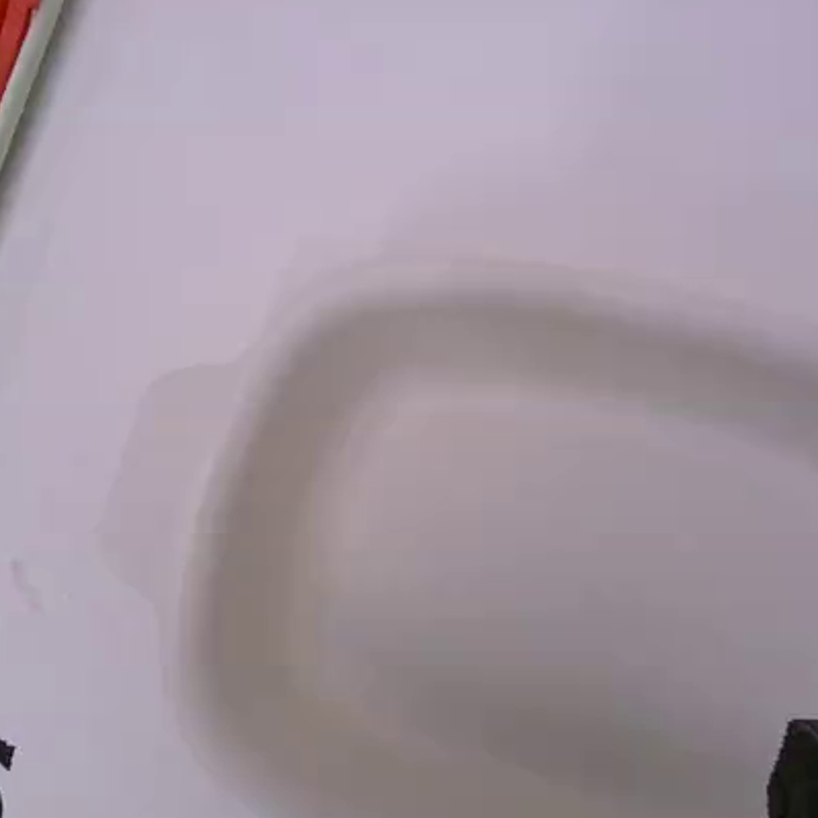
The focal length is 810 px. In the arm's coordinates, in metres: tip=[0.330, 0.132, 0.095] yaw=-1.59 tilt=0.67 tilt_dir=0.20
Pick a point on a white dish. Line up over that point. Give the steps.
White dish: pixel (589, 552)
Where the gripper would land: (473, 696)
Error right in the picture ~ 0.032 m
Error up in the picture ~ 0.039 m
Picture right, in the arm's axes = (cos(yaw), sin(yaw)) = (cos(-1.59), sin(-1.59)) = (-0.019, -1.000)
Picture up, in the arm's axes = (-sin(yaw), cos(yaw)) = (1.000, -0.019)
Move = error right * picture right + error up * picture up = 0.032 * (-0.019, -1.000) + 0.039 * (1.000, -0.019) = (0.038, -0.033) m
New position = tip + move = (0.330, 0.132) + (0.038, -0.033) = (0.368, 0.099) m
Distance to move = sqrt(0.038**2 + (-0.033)**2) = 0.050 m
Lined up already (within 0.02 m)? 0.050 >= 0.02, so no
